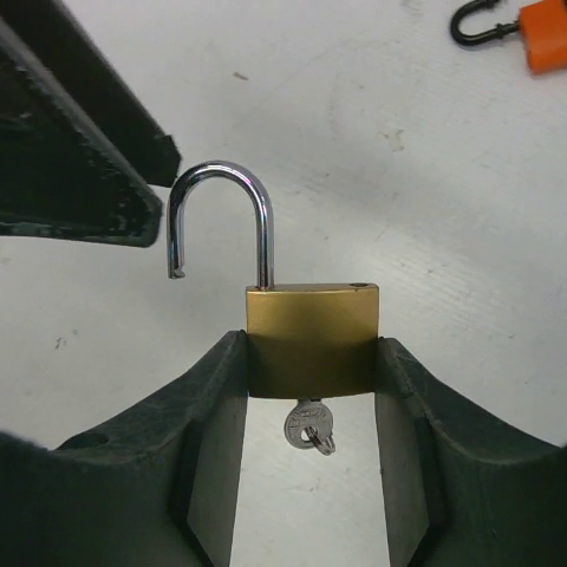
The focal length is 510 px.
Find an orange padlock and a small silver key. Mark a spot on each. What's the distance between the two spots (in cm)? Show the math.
Orange padlock: at (558, 25), depth: about 30.7 cm
Small silver key: at (308, 422), depth: about 15.4 cm
Gap across the image: about 24.6 cm
Depth gap = 30.7 - 15.4 = 15.3 cm
Straight-line distance = sqrt(gap across the image^2 + depth gap^2) = sqrt(24.6^2 + 15.3^2) = 29.0 cm
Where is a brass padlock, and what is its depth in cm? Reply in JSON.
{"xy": [314, 317], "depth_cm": 13.8}
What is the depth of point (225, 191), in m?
0.365
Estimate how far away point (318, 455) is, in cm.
33.0
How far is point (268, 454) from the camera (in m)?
0.337
